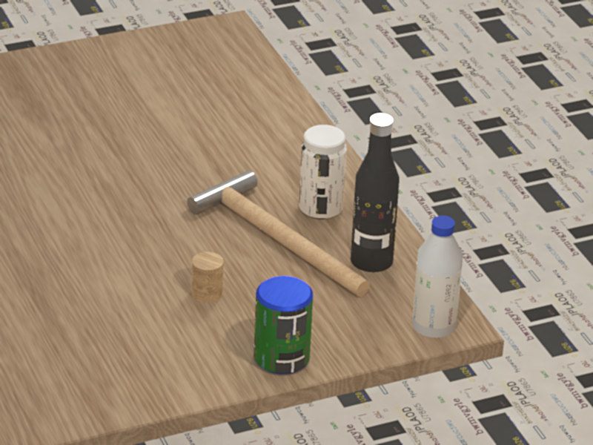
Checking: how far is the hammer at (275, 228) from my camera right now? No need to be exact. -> ~11ft
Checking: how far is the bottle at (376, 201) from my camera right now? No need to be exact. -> ~10ft
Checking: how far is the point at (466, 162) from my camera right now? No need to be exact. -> ~16ft
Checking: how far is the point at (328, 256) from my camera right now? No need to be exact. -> ~11ft
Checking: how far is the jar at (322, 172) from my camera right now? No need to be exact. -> ~11ft
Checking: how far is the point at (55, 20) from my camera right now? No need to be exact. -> ~17ft
